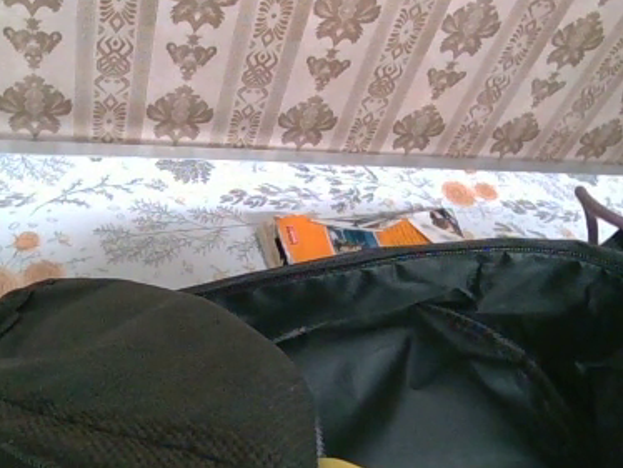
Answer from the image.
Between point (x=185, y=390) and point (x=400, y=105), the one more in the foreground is point (x=185, y=390).
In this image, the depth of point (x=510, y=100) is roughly 0.783 m.
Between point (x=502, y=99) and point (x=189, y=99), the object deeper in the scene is point (x=502, y=99).
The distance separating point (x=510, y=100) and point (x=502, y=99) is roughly 0.014 m.
